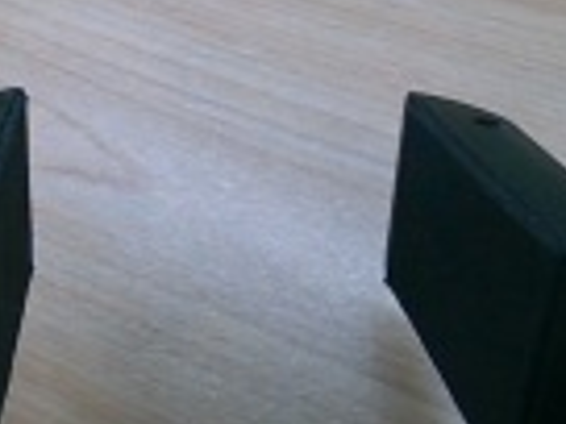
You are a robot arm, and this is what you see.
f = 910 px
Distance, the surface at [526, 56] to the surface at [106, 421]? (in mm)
81 millimeters.
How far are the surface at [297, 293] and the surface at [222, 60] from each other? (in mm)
41 millimeters.
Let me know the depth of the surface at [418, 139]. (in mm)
97 millimeters.
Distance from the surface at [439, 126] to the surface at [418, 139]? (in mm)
3 millimeters.
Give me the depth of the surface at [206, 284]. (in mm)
123 millimeters.
